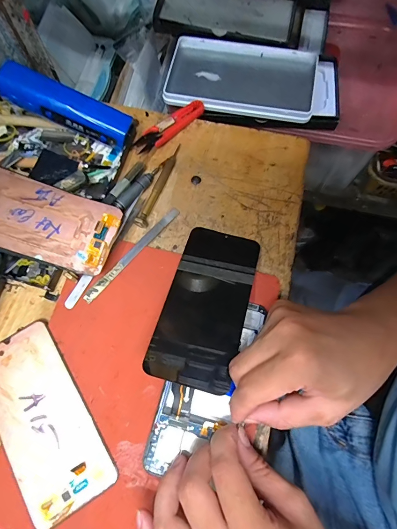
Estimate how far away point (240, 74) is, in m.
0.39
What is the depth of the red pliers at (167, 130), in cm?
37.3
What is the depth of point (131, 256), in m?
0.32
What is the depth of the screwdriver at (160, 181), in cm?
34.3
